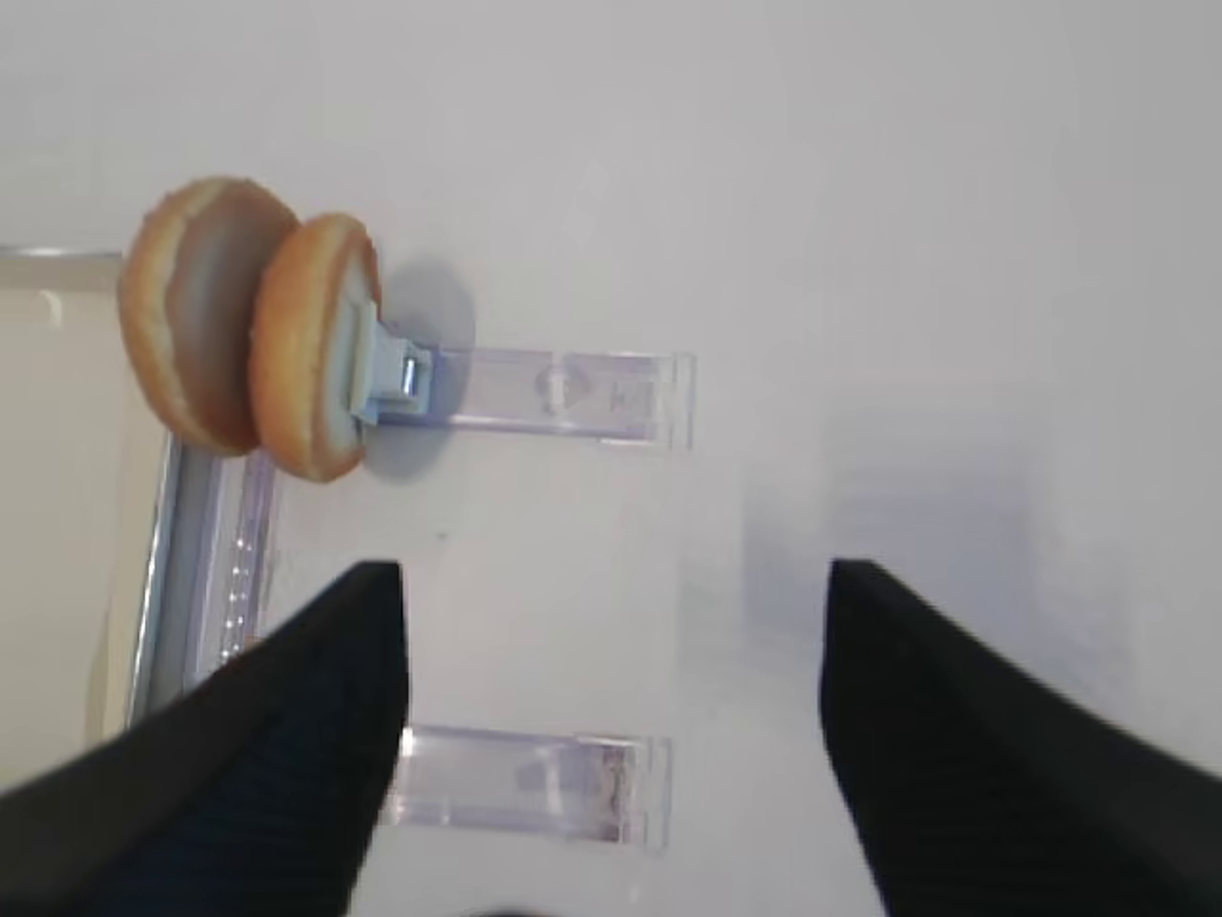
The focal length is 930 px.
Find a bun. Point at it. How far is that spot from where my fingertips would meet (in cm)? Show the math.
Where the fingertips would meet: at (613, 620), depth ≈ 12.2 cm
Bun: at (205, 247), depth ≈ 29.3 cm
Ahead = object depth - fingertip depth = 29.3 - 12.2 = 17.1 cm
Right of the fingertips ≈ -12.8 cm
Down from the fingertips ≈ -8.2 cm
Distance = √(ahead² + right² + down²) = √(17.1² + (-12.8)² + (-8.2)²) = 22.9 cm
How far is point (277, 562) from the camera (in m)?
0.377
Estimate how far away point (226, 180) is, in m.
0.308
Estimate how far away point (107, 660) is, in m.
0.374
